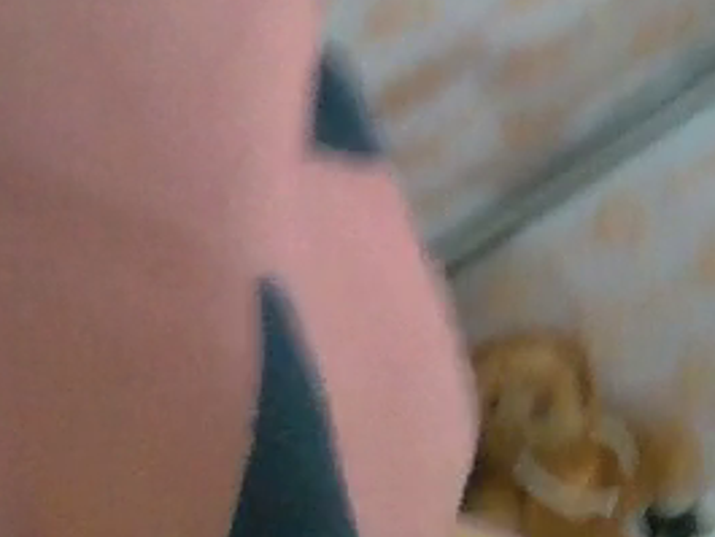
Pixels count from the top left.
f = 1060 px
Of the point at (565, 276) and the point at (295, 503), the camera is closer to the point at (295, 503).
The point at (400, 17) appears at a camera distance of 27.3 inches.
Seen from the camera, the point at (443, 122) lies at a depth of 32.5 inches.
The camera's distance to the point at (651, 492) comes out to 33.1 inches.
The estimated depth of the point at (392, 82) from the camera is 29.7 inches.
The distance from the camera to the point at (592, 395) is 33.9 inches.
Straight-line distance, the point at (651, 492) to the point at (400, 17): 15.8 inches.
